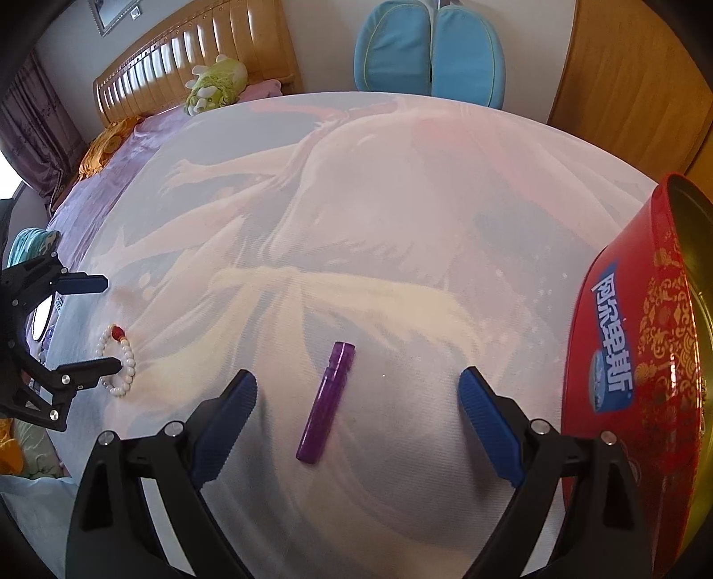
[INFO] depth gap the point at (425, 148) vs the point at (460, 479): 93 mm
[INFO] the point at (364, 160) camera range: 190 mm
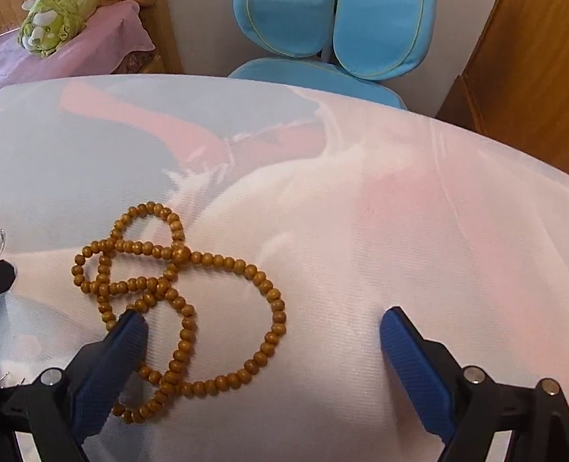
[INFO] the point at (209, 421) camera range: 99 mm
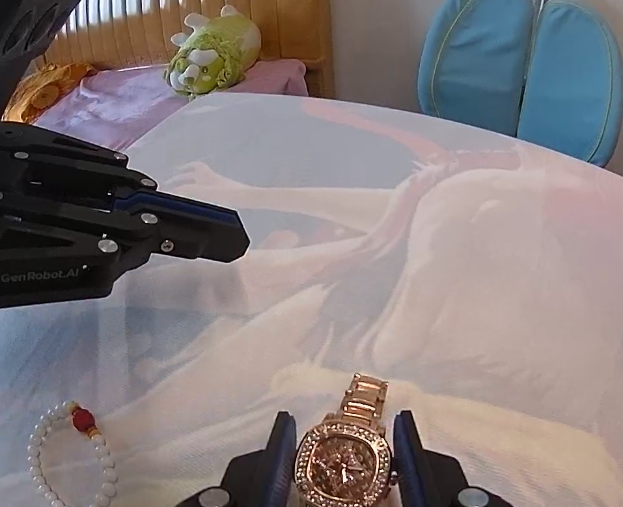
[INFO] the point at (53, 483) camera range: 132 mm
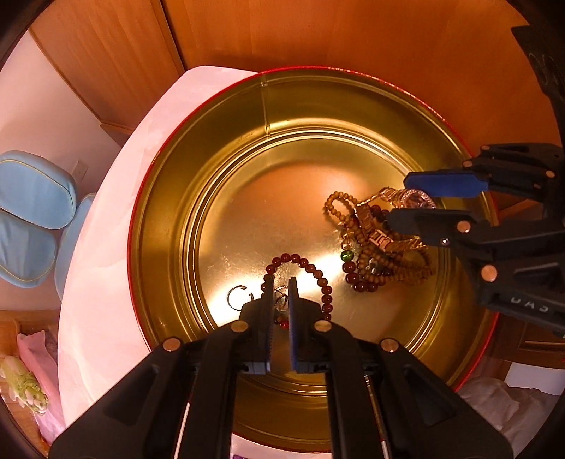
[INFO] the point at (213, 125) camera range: 142 mm
